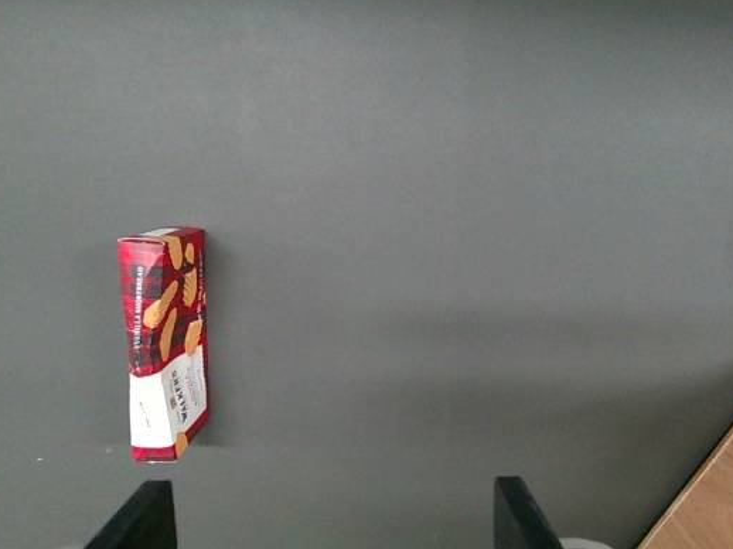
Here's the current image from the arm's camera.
Input: Range to pixel 197,375? Use a full sentence.
Output: Along the camera's viewing axis, pixel 197,375 is 53.1 centimetres out.
Input: What distance separates pixel 589,51 from pixel 313,340? Use a full sentence.
Output: The real-world distance between pixel 589,51 and pixel 313,340 is approximately 37.4 centimetres.
Input: Estimate how far pixel 623,45 lies from pixel 58,9 in the physical scene. Use a full sentence.
Output: From pixel 58,9 to pixel 623,45 it is 50.4 centimetres.
Input: Please estimate how far pixel 689,459 lies from pixel 92,187. Use a full sentence.
Output: Pixel 92,187 lies at a distance from pixel 689,459 of about 67.9 centimetres.
Input: Estimate the camera's range to pixel 589,51. Use a full sentence.
Output: From where the picture was taken, pixel 589,51 is about 50.6 centimetres away.
Input: distance from camera to pixel 58,9? Use a full sentence.
Output: The image puts pixel 58,9 at a depth of 49.7 centimetres.
Input: Say the depth of pixel 623,45. Use a full sentence.
Output: The image puts pixel 623,45 at a depth of 50.6 centimetres.
